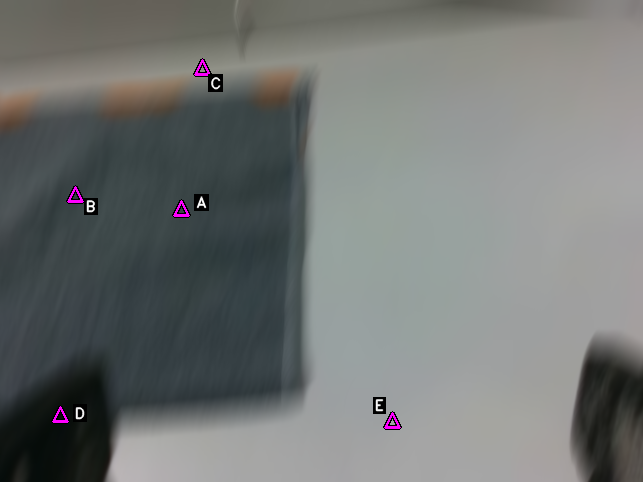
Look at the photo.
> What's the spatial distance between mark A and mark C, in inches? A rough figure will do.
8
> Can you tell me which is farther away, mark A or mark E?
mark A
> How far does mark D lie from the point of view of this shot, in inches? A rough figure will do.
4
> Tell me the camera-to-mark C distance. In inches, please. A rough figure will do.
24
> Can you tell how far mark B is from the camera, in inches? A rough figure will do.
20
